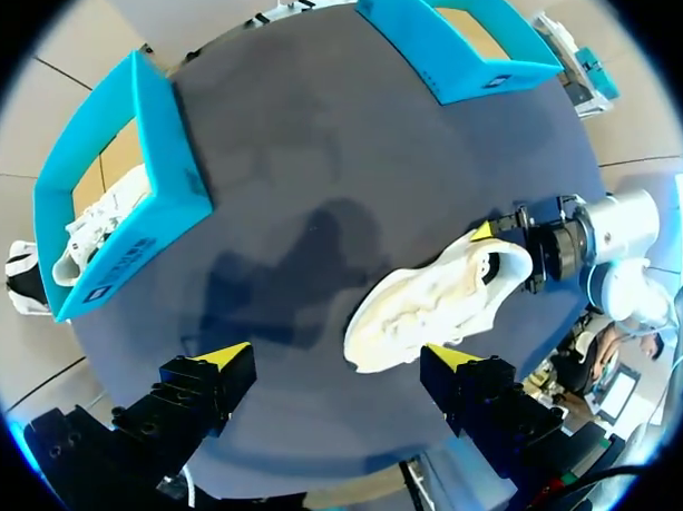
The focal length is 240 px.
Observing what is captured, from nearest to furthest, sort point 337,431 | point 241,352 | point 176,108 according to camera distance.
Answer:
point 241,352 < point 176,108 < point 337,431

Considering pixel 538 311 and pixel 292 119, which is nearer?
pixel 292 119

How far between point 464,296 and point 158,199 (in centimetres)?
33.9

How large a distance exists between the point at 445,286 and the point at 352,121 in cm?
26.6

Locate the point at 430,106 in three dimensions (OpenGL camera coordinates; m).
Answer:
(0.152, 0.254, -0.322)

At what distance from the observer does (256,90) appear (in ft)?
0.965

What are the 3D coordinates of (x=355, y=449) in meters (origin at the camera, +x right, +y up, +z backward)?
(0.031, -0.399, -0.364)

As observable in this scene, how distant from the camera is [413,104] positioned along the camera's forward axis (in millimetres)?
319

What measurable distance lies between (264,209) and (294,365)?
24.0 cm

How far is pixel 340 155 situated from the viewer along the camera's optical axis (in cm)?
31.7

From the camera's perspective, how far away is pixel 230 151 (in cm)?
30.0

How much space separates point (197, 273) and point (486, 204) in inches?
19.01

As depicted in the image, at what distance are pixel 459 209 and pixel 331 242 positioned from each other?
211 millimetres

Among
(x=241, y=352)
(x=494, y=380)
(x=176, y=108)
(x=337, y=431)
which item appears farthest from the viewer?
(x=337, y=431)

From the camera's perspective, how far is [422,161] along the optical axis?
329mm

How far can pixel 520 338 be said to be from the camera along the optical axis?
1.242ft

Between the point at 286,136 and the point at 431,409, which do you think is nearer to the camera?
the point at 286,136

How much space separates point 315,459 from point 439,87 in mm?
750

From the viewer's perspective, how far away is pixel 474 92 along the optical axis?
297 mm

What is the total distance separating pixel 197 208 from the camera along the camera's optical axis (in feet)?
0.865

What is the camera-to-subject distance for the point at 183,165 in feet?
0.804

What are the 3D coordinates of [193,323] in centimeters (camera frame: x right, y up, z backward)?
(-23.9, -10.9, -31.5)

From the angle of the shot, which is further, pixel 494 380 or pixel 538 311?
pixel 538 311
